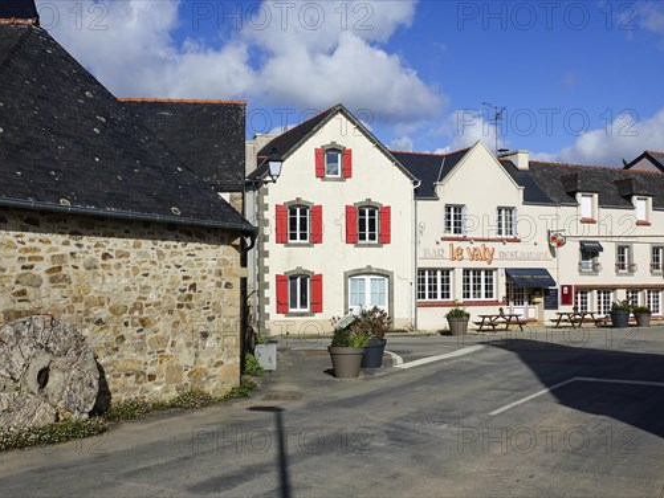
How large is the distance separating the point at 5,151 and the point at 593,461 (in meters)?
8.65

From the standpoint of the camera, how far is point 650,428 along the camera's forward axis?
1020 cm

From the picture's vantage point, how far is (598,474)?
306 inches

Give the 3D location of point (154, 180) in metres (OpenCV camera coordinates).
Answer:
(-2.98, -1.15, 11.93)

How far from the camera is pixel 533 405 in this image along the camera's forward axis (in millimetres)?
11947

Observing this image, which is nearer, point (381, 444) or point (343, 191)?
point (381, 444)

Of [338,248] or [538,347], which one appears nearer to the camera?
[538,347]

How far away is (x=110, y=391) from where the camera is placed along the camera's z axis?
10.8m

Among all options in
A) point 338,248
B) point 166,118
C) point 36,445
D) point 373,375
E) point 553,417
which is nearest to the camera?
point 36,445

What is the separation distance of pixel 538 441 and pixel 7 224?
7602 millimetres

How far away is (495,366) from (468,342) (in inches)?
266

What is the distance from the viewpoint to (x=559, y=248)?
105ft

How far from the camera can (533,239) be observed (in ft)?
104

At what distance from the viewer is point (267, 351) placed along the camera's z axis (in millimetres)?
16028

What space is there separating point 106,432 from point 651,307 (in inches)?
1233

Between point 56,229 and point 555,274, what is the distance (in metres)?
25.9

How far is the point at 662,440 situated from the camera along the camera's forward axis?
9468 millimetres

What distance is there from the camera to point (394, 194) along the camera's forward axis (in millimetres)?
28491

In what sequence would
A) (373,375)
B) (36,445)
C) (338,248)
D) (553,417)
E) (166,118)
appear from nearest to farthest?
1. (36,445)
2. (553,417)
3. (373,375)
4. (166,118)
5. (338,248)

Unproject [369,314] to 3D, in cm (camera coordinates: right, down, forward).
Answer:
(86, 151, 1647)

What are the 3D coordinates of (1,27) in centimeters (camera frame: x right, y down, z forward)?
(-598, -402, 1283)

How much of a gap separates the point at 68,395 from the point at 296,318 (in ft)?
57.2

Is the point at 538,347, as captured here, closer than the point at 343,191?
Yes
